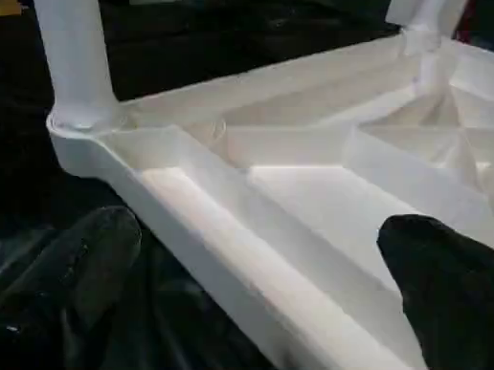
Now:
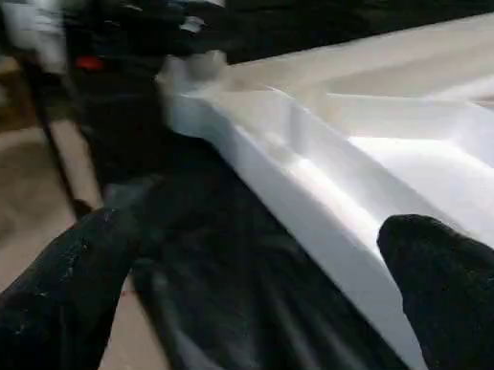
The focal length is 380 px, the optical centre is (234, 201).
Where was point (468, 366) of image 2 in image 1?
on the gripper
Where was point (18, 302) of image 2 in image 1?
on the gripper
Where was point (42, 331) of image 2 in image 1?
on the gripper
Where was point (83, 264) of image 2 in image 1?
on the gripper
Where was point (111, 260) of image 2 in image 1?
on the gripper
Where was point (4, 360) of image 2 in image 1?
on the gripper
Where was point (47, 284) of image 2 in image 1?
on the gripper
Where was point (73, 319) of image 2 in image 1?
on the gripper
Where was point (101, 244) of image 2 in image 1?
on the gripper
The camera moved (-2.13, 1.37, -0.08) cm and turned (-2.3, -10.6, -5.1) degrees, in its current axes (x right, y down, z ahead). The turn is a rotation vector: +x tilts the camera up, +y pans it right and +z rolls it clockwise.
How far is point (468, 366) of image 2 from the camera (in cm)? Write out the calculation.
In image 1: it moves with the camera, so can't triangulate
Depth by eye ≈ 6.7 cm
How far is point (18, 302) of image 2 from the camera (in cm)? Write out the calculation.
In image 1: it moves with the camera, so can't triangulate
Depth by eye ≈ 6.5 cm
